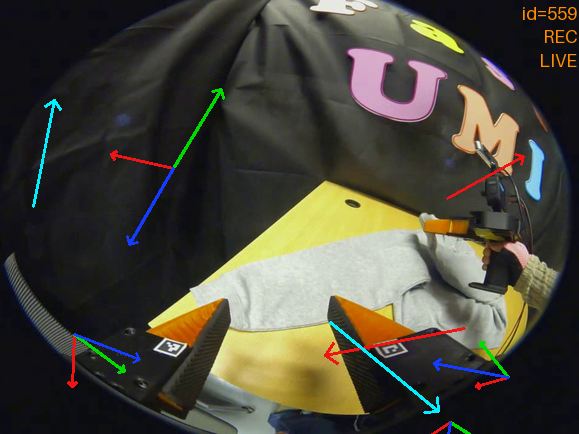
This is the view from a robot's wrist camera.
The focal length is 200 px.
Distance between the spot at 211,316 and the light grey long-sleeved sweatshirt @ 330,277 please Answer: 0.245 m
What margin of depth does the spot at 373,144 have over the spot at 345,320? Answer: 0.464 m
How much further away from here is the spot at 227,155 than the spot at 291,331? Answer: 0.417 m
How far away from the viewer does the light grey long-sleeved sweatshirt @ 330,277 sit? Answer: 0.312 m
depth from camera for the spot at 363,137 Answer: 0.569 m
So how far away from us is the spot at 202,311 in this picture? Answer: 0.108 m
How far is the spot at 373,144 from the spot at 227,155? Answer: 0.507 m
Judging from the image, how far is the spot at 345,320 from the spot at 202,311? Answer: 0.096 m
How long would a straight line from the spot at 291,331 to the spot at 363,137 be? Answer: 0.642 m
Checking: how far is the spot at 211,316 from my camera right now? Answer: 0.104 m
